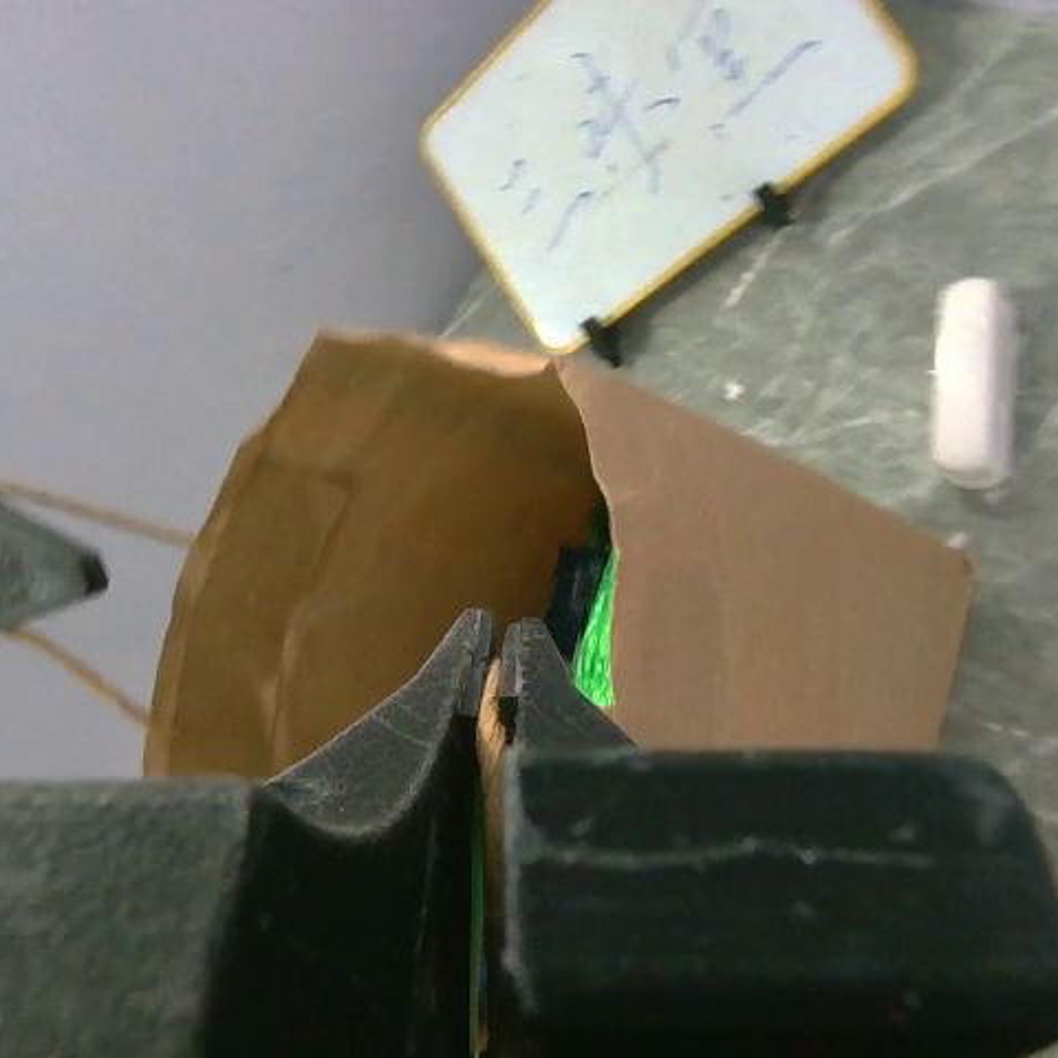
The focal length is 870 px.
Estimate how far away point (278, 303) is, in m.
0.747
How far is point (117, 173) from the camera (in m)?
0.635
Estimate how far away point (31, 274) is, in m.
0.639
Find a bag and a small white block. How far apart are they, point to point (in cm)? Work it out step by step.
Bag: at (422, 474), depth ≈ 33.3 cm
Small white block: at (975, 342), depth ≈ 43.2 cm
Difference across the image ≈ 27.3 cm
Depth difference = 43.2 − 33.3 = 9.9 cm
Total distance = √(difference across the image² + depth difference²) = √(27.3² + 9.9²) = 29.0 cm
